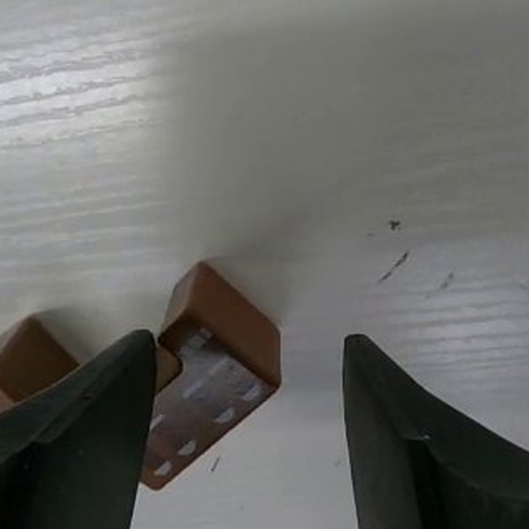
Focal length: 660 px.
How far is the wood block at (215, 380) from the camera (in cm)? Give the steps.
Physical size ≈ 2.3 cm
Edge pixels: (178, 376), (277, 388)
Apparent size = √((277 − 178)² + (388 − 376)²) = 100 px
Distance from the camera = focal length × physical size / apparent size = 660 × 2.3 / 100 = 15.2 cm
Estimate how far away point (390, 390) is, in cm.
10.5
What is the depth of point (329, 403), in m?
0.19
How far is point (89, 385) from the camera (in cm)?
10.8
